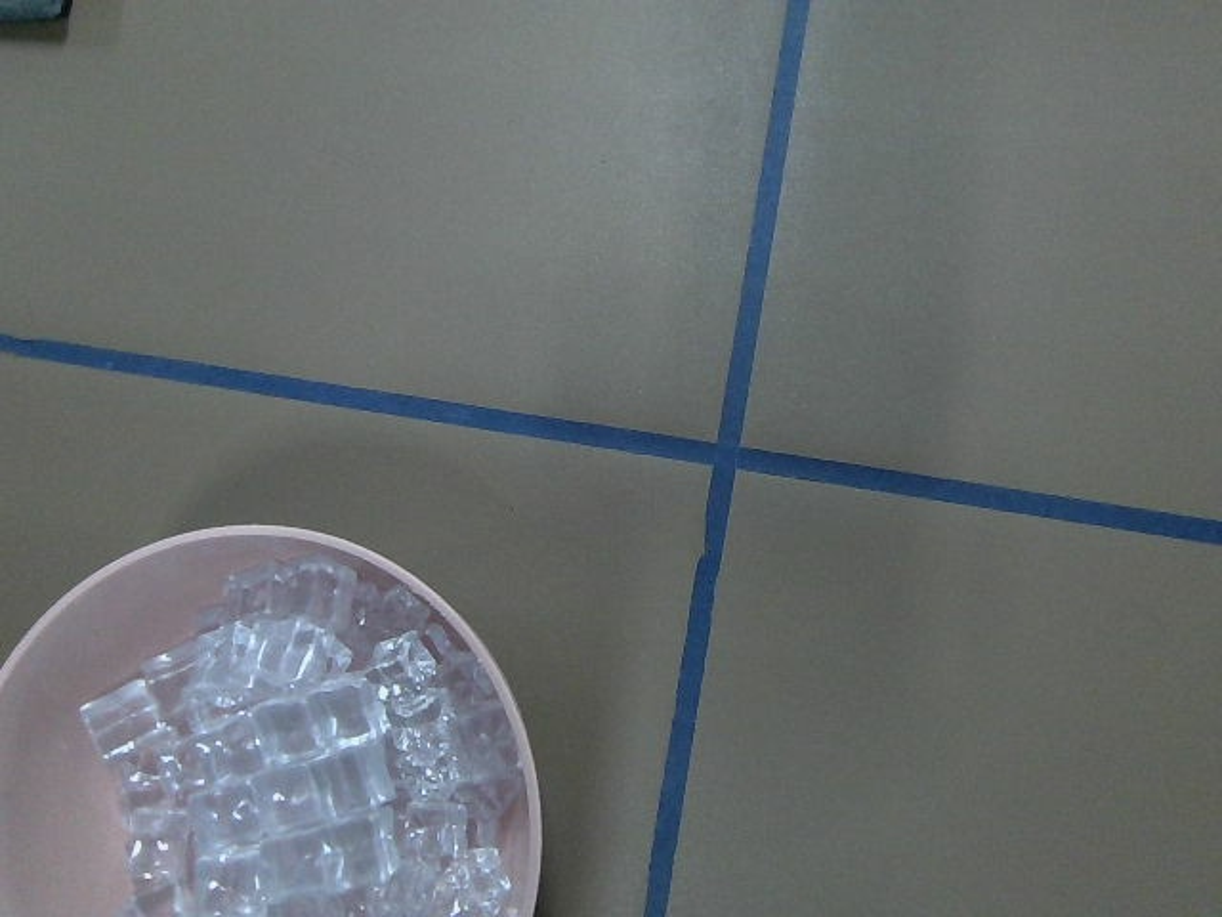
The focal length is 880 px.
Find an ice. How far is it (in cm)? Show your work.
Pixel: (226, 883)
Edges: (195, 882), (262, 882)
Size in the image = 262 − 195 = 67 px
Real size ≈ 2.5 cm
Distance from the camera = focal length × real size ÷ size in the image = 880 × 2.5 ÷ 67 = 32.8 cm
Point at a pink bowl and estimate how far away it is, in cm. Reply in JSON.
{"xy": [134, 610], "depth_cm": 32.9}
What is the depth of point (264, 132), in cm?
42.3
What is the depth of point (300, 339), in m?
0.409
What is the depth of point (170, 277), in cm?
41.8
